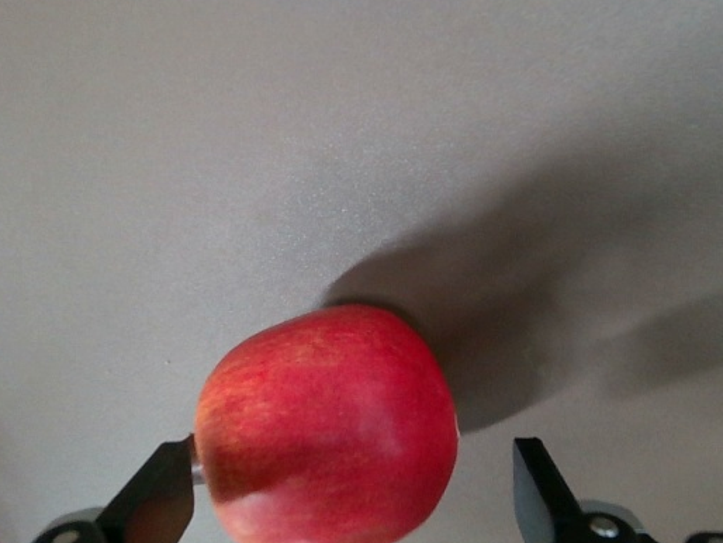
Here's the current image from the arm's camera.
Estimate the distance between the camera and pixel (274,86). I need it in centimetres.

Pixel (274,86) sits 17.8 centimeters from the camera.

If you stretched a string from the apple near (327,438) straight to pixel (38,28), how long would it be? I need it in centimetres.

The distance separating the apple near (327,438) and pixel (38,28) is roughly 19.2 centimeters.

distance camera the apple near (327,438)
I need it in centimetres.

The image puts the apple near (327,438) at a depth of 14.1 centimeters.

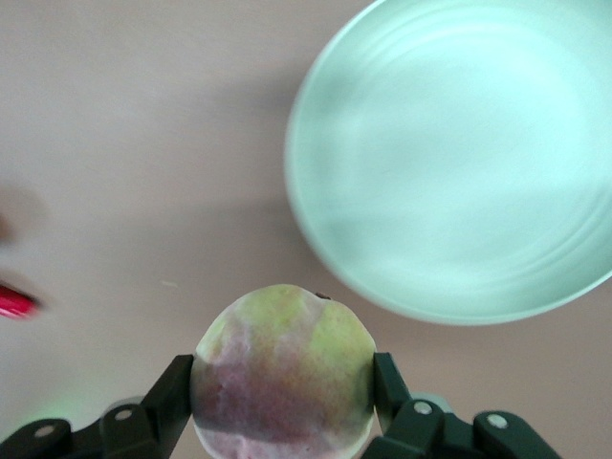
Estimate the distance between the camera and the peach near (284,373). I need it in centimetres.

The peach near (284,373) sits 12.4 centimeters from the camera.

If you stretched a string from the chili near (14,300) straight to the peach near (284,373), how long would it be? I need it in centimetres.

The distance separating the chili near (14,300) and the peach near (284,373) is roughly 53.3 centimeters.

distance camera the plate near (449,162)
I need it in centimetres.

The image puts the plate near (449,162) at a depth of 24.8 centimeters.

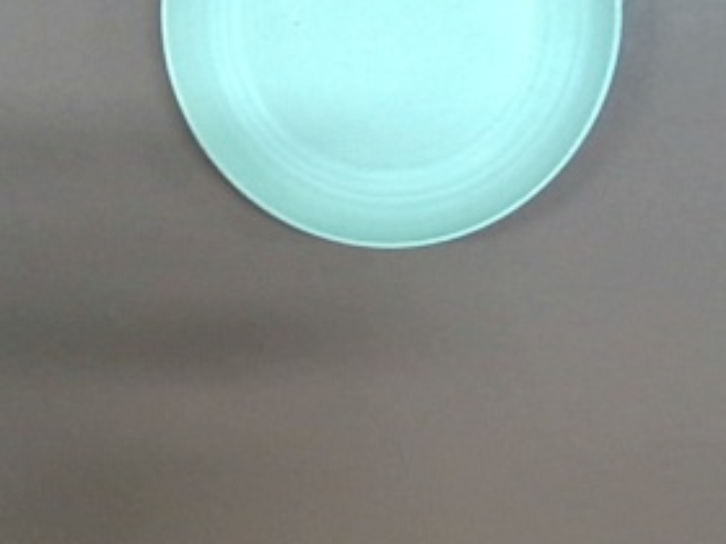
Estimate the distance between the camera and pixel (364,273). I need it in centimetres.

Pixel (364,273) sits 54.8 centimeters from the camera.

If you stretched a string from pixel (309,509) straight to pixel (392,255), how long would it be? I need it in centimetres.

The distance separating pixel (309,509) and pixel (392,255) is roughly 16.1 centimeters.

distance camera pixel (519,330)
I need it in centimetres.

The image puts pixel (519,330) at a depth of 55.0 centimeters.

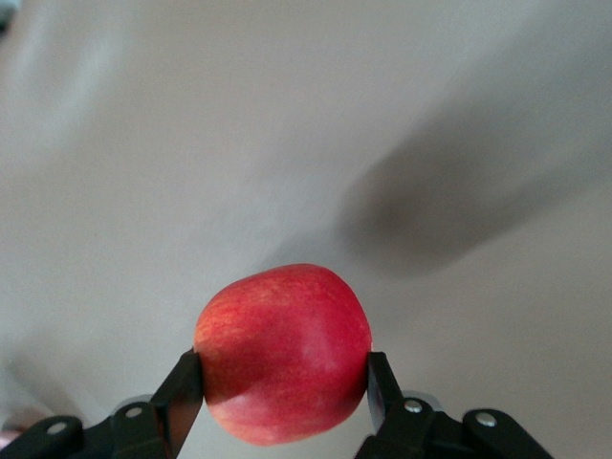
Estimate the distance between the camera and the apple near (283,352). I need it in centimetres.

The apple near (283,352) sits 13.8 centimeters from the camera.

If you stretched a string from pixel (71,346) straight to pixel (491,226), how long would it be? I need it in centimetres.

The distance separating pixel (71,346) and pixel (491,226) is roughly 44.4 centimeters.

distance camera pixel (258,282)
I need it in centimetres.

The image puts pixel (258,282) at a depth of 15.7 centimeters.

